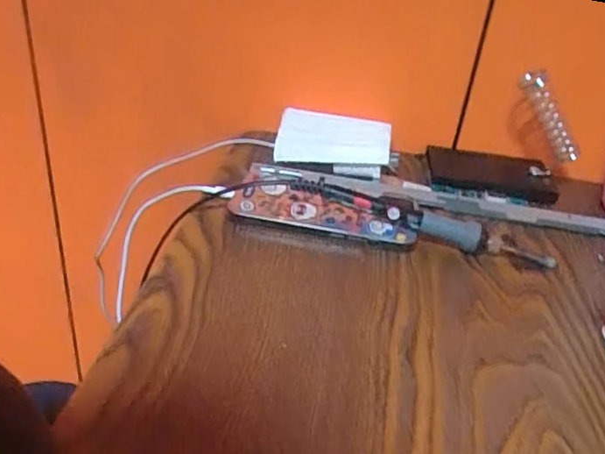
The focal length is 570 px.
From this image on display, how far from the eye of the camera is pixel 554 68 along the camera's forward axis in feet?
1.773

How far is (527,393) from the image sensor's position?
30.3cm

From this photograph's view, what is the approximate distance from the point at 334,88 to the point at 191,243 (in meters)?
0.159

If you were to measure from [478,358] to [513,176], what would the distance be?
0.203 meters

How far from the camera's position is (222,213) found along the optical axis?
43.2 cm

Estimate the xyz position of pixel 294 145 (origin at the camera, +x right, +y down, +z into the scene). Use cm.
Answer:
(-0.6, -6.9, 48.1)

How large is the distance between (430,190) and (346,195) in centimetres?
8.4

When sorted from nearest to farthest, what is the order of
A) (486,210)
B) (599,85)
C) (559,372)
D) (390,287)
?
(559,372) < (390,287) < (486,210) < (599,85)

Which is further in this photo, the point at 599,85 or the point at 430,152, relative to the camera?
the point at 599,85

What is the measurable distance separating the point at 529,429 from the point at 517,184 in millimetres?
236

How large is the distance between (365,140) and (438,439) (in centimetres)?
25.9

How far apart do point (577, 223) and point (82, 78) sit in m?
0.368

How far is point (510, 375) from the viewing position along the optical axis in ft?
1.026

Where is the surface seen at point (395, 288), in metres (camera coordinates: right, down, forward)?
(0.059, 0.039, 0.359)

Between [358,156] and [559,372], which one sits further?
[358,156]

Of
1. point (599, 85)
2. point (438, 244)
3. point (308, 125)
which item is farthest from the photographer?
point (599, 85)

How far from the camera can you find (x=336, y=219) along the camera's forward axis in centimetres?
40.7

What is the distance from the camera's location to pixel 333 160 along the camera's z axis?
46.3 cm

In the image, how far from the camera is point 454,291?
361 millimetres

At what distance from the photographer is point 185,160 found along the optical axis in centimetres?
49.4

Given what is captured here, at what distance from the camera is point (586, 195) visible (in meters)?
0.493

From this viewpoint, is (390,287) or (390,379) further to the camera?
(390,287)

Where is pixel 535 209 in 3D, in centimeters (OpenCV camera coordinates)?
(18.4, -1.4, 44.4)
